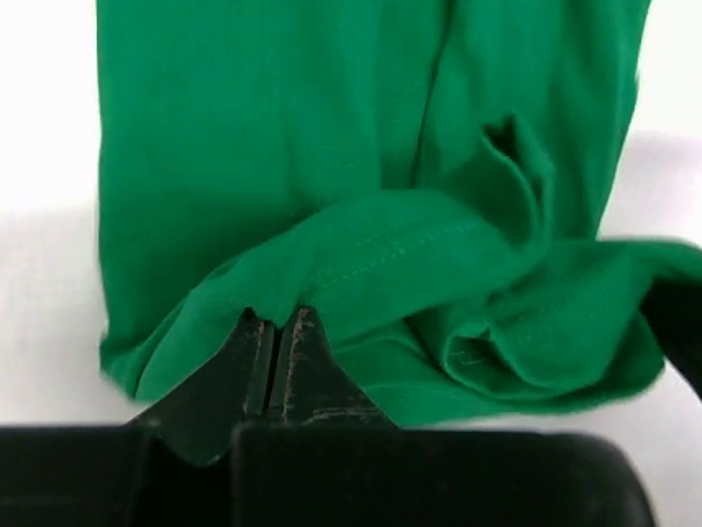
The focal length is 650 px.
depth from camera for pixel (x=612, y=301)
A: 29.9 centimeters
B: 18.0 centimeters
B
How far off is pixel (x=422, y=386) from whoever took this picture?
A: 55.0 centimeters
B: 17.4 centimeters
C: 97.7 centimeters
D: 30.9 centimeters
B
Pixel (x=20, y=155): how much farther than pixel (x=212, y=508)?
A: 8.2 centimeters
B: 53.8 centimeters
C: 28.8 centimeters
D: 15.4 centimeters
D
